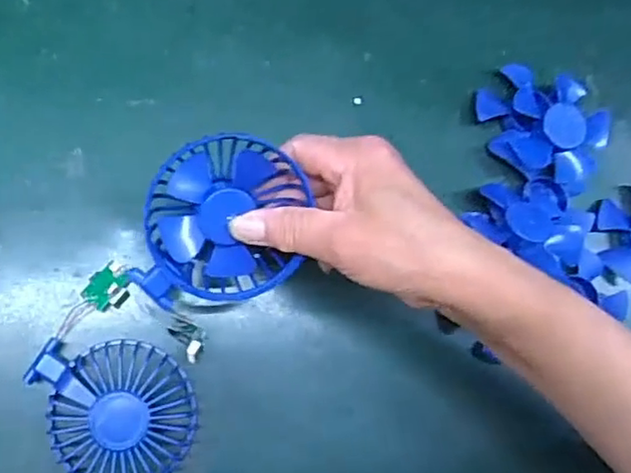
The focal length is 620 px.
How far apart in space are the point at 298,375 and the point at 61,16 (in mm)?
288

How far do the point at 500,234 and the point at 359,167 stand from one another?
14.5 cm

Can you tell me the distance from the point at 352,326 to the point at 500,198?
0.424ft

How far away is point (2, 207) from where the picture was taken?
1.212 feet

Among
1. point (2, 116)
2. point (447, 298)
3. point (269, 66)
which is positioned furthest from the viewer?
point (269, 66)

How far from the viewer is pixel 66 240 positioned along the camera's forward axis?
0.378m

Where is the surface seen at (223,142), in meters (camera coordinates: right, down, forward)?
(-0.052, -0.052, 0.338)

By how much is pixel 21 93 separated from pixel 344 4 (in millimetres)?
229

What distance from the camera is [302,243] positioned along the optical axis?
1.055 feet

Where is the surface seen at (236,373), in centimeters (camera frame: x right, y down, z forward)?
(-5.3, 8.7, 39.4)

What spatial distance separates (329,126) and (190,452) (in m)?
0.233

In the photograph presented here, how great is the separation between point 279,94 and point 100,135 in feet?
0.412

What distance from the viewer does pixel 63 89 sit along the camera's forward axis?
0.392m

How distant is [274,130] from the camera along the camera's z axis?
426 millimetres

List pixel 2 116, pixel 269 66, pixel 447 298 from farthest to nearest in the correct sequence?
pixel 269 66, pixel 2 116, pixel 447 298

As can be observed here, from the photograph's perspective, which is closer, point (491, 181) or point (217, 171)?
point (217, 171)

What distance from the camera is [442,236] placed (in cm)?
31.2

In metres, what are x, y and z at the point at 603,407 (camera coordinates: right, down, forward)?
(0.140, 0.085, 0.338)

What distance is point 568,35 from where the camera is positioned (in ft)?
1.531

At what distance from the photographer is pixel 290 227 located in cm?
32.3

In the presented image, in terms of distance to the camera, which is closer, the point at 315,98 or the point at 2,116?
the point at 2,116

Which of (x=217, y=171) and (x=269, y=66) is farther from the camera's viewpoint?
(x=269, y=66)

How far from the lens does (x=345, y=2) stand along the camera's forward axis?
1.435 ft
